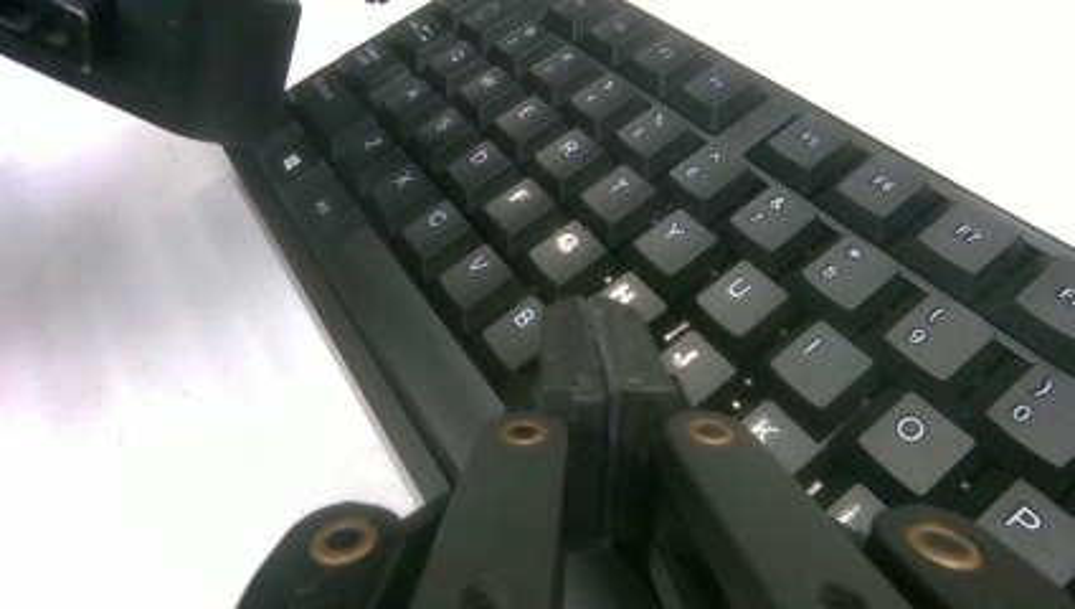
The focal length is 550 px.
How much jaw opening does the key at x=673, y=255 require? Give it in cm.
About 1.7 cm.
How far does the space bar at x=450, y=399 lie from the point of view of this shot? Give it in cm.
About 11.3 cm.
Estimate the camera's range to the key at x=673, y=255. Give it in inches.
About 4.6 in.
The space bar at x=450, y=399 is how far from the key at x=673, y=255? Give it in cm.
About 5.6 cm.
